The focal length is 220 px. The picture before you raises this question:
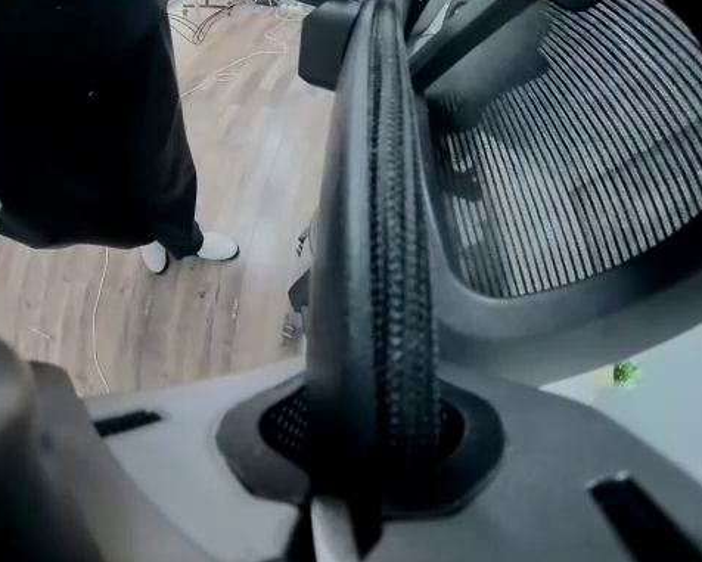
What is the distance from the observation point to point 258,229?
3.447 feet

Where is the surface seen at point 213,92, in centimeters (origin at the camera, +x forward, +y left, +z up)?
(109.7, 101.0, 123.3)

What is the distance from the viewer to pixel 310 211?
3.718 ft

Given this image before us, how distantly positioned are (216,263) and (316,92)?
1393 mm

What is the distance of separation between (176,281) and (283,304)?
512 millimetres

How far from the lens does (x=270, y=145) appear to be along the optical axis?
1142 millimetres

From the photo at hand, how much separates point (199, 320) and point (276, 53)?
6.859 feet

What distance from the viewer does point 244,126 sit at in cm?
111.6

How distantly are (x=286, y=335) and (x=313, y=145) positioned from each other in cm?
109.0

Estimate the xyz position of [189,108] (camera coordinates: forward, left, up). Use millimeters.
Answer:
(1038, 1102, 1050)

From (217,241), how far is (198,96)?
1127mm

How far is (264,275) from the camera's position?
1.022m

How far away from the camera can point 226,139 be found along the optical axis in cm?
107.6

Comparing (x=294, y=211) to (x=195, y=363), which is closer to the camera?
(x=195, y=363)

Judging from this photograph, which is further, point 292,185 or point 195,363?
point 292,185

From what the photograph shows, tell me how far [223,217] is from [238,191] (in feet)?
0.535

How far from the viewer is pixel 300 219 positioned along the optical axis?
1.111 metres

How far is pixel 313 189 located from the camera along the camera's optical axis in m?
1.160

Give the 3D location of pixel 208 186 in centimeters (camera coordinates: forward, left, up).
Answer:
(101.4, 75.8, 46.0)

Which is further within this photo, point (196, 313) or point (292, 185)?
point (292, 185)

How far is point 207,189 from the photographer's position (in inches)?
39.80
